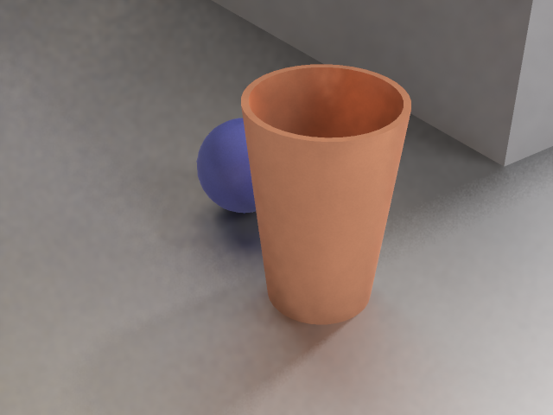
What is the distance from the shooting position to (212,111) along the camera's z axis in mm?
530

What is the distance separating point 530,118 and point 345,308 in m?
0.177

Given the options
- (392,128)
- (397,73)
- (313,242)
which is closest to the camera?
(392,128)

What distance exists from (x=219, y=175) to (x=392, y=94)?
0.339ft

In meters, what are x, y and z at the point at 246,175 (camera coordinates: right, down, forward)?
(-0.014, -0.015, 0.407)

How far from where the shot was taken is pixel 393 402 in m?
0.330

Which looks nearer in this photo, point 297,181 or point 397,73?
point 297,181

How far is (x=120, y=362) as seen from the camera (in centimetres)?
34.7

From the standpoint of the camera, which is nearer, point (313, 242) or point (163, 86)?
point (313, 242)

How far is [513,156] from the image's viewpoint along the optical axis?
476 millimetres

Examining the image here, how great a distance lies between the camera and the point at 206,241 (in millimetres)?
416

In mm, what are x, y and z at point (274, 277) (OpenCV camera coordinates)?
(-1, 30, 362)

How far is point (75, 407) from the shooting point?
0.327 m

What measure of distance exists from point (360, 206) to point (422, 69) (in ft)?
0.662

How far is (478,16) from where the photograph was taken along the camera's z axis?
1.494 feet

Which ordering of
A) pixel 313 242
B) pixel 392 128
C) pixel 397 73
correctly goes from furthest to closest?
pixel 397 73 > pixel 313 242 > pixel 392 128

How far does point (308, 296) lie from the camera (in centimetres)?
35.7

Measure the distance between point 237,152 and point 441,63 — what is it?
0.497ft

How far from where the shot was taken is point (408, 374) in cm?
34.2

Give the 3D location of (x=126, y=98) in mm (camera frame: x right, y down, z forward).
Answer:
(-95, -69, 544)

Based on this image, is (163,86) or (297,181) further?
(163,86)

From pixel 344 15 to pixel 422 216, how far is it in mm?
176

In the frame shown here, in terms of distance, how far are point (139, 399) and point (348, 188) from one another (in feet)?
0.376
